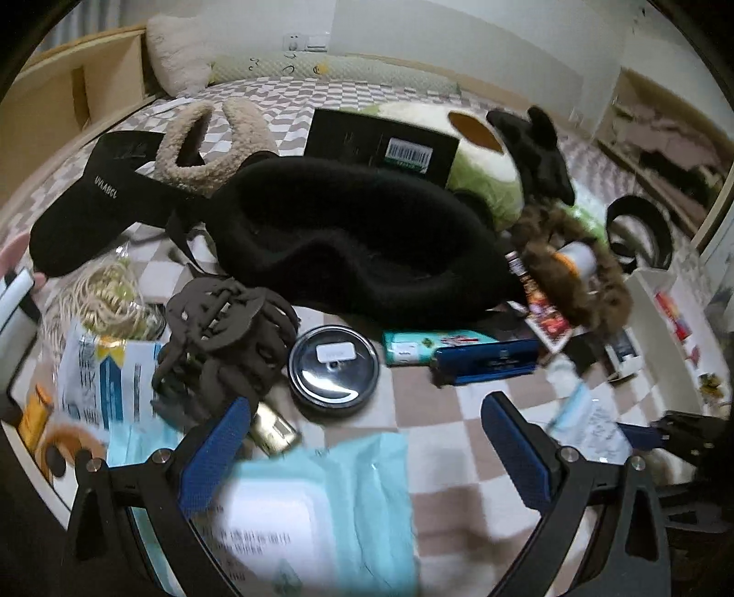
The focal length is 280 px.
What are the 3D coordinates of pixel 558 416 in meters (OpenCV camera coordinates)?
(0.130, 0.068, 0.148)

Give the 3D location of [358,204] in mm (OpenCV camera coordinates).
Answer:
(-3, -64, 156)

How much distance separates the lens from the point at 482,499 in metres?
0.117

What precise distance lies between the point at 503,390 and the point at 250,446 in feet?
0.494

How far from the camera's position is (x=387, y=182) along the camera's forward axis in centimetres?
14.6

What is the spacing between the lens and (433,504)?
0.115m

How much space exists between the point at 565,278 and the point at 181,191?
31.2 centimetres

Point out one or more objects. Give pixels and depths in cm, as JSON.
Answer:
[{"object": "wipes pack", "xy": [321, 515], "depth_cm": 8.7}]

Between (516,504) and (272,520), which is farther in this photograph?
(516,504)

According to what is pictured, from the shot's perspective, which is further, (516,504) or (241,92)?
(241,92)

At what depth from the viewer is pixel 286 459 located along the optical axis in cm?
10.2

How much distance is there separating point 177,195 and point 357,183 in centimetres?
15.1

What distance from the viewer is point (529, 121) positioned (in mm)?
245

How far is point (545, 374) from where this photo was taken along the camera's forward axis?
16.8 cm

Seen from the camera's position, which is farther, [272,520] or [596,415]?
[596,415]

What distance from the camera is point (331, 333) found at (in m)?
0.151

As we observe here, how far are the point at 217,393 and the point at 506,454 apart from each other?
113 mm

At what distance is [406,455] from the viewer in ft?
0.396
